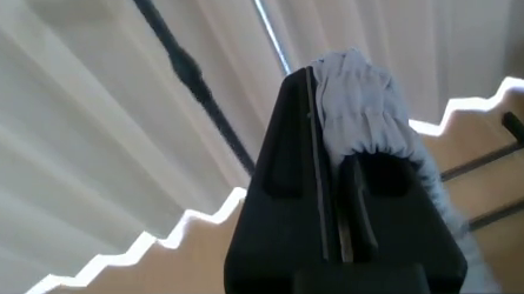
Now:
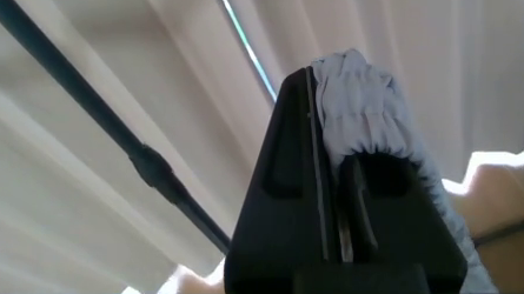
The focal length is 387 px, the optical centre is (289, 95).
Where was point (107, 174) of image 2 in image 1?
[130, 114]
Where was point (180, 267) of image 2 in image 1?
[189, 211]
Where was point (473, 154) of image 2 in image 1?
[449, 101]
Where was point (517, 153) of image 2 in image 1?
[487, 98]
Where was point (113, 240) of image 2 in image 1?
[131, 182]
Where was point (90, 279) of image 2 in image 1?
[110, 220]
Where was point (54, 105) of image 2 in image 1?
[88, 46]
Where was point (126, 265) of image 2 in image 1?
[142, 207]
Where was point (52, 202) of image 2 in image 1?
[80, 143]
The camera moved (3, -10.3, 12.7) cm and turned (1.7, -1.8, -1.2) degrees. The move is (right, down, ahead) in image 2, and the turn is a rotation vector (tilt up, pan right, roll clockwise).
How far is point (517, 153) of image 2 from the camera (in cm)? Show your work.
Same point in image 1: (487, 98)
Lens distortion: small
Corrected for the turn = (487, 98) rotated by (-1.7, 1.8, 1.2) degrees = (503, 114)
Disparity in y = 114 − 153 = -39 px
Pixels from centre = 114 − 95 = 19 px
Depth = (focal length × move down − pixels from centre × move ahead) ÷ disparity = (387 × (-10.3) − 19 × 12.7) ÷ (-39) = (-3986.1 − 241.3) ÷ (-39) = -4227.4 ÷ (-39) = 108.4 cm
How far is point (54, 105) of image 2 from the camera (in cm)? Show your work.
Same point in image 1: (88, 46)
Lens distortion: small
Corrected for the turn = (88, 46) rotated by (-1.7, 1.8, 1.2) degrees = (105, 54)
Disparity in x = 105 − 54 = 51 px
Pixels from centre = 105 − 289 = -184 px
Depth = (focal length × move right − pixels from centre × move ahead) ÷ disparity = (387 × 3 − (-184) × 12.7) ÷ 51 = (1161 − (-2336.8)) ÷ 51 = 3497.8 ÷ 51 = 68.6 cm
